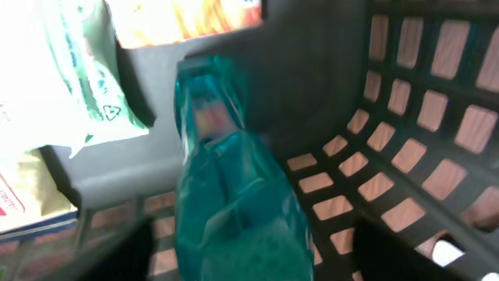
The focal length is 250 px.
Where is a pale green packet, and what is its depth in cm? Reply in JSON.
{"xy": [86, 51], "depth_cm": 12.4}
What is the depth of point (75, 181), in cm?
17.8
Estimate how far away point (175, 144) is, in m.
0.183
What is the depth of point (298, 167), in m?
0.192
